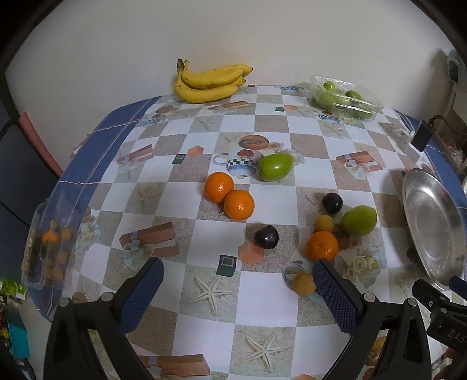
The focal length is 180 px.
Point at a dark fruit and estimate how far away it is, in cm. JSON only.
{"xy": [266, 238], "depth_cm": 18.7}
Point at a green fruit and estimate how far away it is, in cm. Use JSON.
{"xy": [359, 222], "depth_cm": 17.4}
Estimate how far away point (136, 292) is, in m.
0.07
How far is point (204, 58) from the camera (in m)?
0.38
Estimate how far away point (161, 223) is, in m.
0.23
